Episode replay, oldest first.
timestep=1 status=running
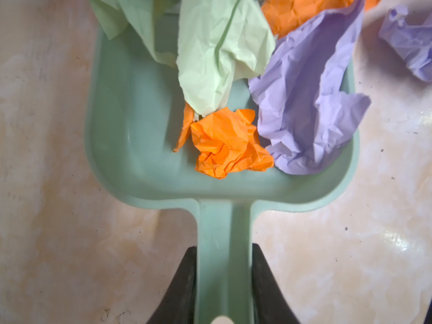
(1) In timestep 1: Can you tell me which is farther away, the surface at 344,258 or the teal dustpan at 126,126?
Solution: Looks like the surface at 344,258.
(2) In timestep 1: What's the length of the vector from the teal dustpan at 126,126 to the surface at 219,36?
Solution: Approximately 7.5 centimeters.
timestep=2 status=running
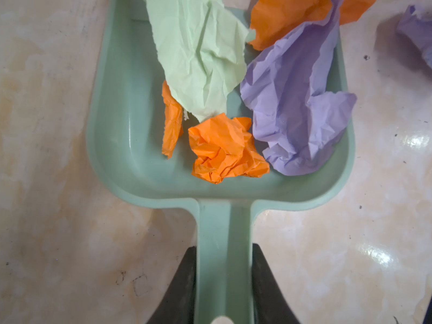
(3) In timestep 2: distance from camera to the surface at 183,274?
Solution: Close to 7.5 centimeters.
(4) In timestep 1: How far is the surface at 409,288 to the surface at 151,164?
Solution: Around 21.4 centimeters.
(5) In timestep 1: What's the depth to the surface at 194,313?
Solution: The camera is 7.4 centimeters from the surface at 194,313.
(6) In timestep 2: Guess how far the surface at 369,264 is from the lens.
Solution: It's roughly 14.4 centimeters from the lens.
